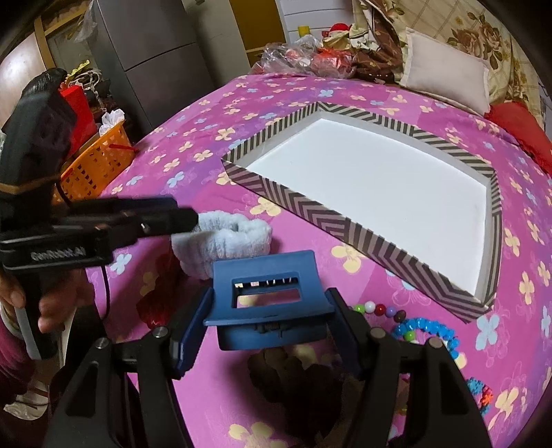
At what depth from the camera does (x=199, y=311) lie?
91 mm

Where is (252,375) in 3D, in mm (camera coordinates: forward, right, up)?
(122, -10, -95)

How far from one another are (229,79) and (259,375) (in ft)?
6.072

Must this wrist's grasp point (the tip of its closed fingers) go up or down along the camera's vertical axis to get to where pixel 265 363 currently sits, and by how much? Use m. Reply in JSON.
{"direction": "down", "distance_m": 0.047}

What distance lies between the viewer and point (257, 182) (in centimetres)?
22.5

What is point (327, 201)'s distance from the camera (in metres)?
0.220

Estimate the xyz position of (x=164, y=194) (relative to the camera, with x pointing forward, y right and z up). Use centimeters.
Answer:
(31.1, -16.5, 6.7)

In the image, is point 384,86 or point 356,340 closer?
point 356,340

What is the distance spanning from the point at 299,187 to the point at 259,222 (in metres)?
0.093

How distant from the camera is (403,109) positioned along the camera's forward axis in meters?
0.323

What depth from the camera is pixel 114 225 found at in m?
0.087

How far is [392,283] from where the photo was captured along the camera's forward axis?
15.3 centimetres

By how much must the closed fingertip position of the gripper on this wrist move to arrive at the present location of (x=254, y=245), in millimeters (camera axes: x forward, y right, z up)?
(35, -10, 29)

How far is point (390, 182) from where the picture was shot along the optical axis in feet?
0.711

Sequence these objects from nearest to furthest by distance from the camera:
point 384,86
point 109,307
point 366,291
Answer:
point 366,291 → point 109,307 → point 384,86

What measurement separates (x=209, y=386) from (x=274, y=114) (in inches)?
18.90

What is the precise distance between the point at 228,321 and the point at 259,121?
0.399m

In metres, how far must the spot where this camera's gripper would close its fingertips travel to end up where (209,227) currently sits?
0.082

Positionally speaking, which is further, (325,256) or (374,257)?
(325,256)

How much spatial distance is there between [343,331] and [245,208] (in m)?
0.189

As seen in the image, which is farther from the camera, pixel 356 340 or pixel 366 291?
pixel 366 291

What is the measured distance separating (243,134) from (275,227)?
0.245m

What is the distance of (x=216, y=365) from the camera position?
14.6 cm

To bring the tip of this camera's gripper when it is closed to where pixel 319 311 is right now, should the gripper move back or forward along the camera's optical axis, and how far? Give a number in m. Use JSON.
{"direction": "back", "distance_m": 0.037}

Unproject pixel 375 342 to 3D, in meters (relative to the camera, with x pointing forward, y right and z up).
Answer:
(0.065, 0.041, -0.040)

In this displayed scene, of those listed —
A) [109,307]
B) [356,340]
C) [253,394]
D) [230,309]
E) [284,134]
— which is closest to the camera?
[356,340]

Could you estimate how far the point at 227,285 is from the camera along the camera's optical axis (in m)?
0.116
